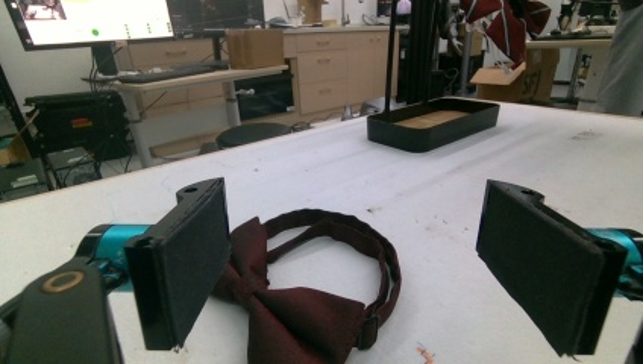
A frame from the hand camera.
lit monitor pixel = <91, 18>
